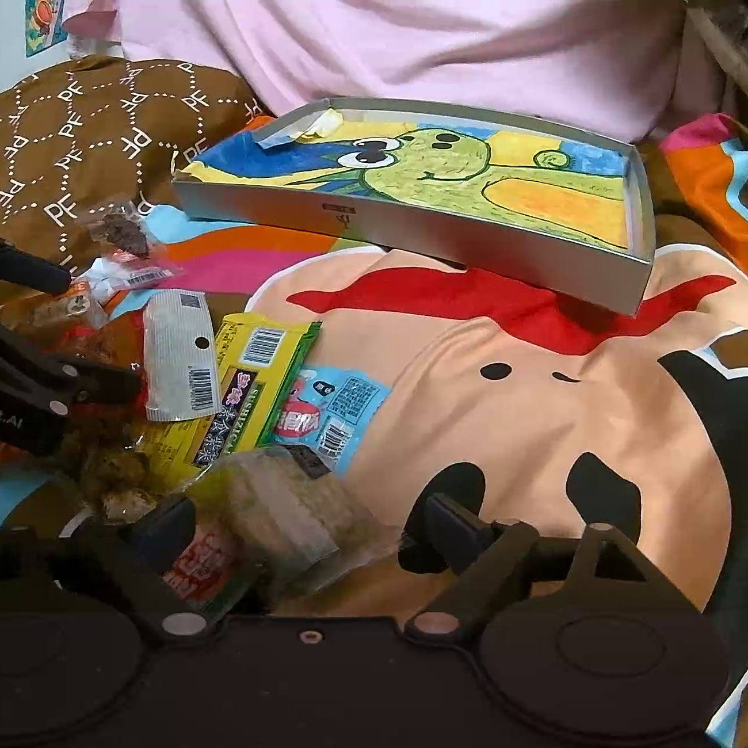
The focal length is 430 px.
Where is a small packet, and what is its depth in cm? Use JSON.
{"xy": [179, 359], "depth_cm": 20.3}
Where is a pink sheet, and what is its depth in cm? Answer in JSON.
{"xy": [442, 50], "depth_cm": 35.0}
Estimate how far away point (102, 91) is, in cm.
36.2
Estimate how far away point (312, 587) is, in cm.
13.5
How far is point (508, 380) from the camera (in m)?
0.18
